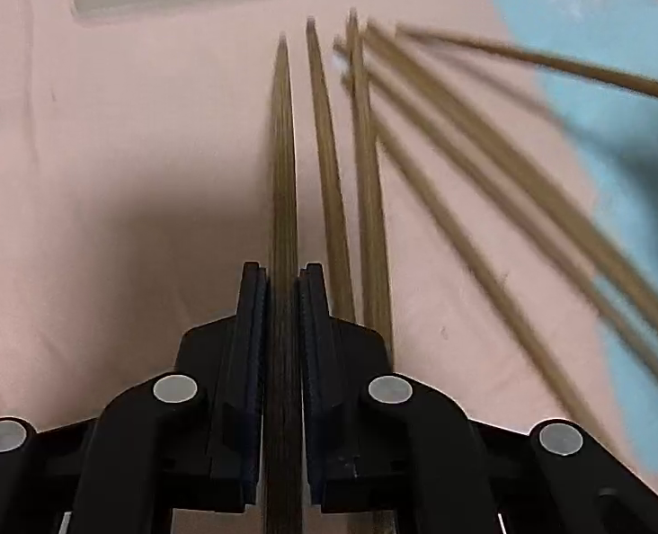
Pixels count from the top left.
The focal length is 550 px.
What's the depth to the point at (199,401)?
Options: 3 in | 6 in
3 in
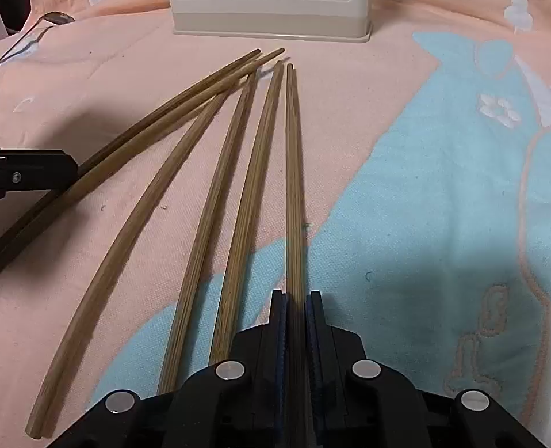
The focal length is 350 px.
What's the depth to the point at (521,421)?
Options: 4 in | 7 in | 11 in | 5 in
4 in
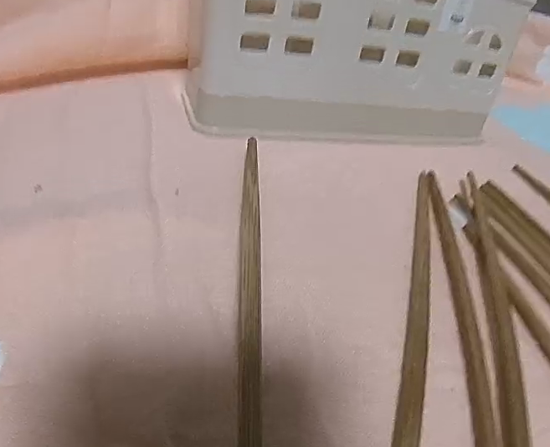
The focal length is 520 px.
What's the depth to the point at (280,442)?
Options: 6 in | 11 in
6 in
